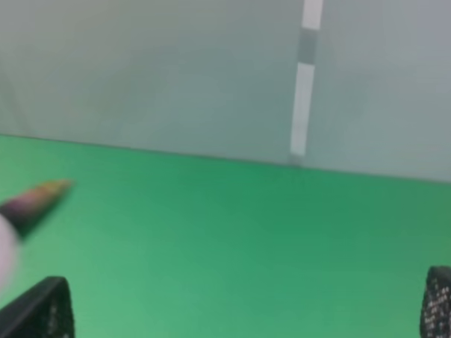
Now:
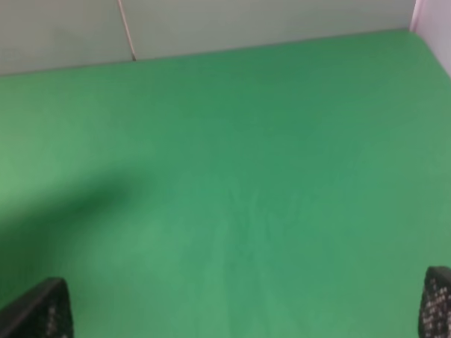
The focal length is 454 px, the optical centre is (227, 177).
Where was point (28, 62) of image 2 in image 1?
[197, 147]
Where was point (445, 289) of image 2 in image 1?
on the gripper
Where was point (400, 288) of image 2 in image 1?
out of view
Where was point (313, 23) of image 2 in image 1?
out of view
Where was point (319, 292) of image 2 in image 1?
out of view
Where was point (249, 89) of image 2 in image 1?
[426, 244]
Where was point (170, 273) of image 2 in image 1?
out of view
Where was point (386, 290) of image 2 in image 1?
out of view
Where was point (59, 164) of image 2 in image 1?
[208, 286]
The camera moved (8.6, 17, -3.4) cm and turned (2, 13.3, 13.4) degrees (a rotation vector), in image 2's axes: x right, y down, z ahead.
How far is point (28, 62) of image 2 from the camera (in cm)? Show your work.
Match in image 1: (197, 147)
Lens distortion: small
With the camera's turn undone = (197, 147) rotated by (-2, -13.3, -13.4) degrees = (84, 183)
Parallax in y = 183 - 62 = 121 px
Pixels from centre = 183 - 177 = 6 px
Depth = (focal length × move down - pixels from centre × move ahead) / parallax = (454 × 17 - 6 × (-3.4)) / 121 = (7718 - (-20.4)) / 121 = 7738.4 / 121 = 64.0 cm
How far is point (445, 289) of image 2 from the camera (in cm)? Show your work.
Match in image 1: it moves with the camera, so can't triangulate
Depth by eye ≈ 10.3 cm
